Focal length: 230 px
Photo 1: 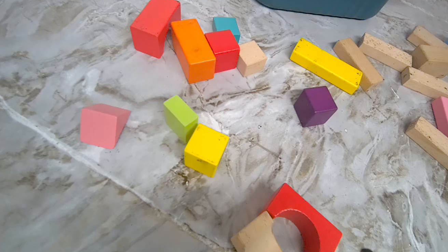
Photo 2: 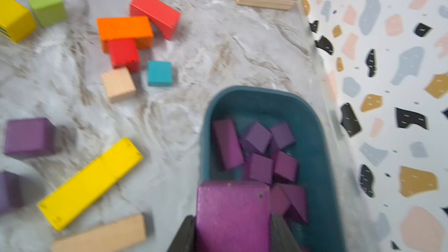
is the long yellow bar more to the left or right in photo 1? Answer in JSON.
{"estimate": "right"}
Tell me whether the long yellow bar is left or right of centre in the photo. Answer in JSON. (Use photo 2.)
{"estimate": "left"}
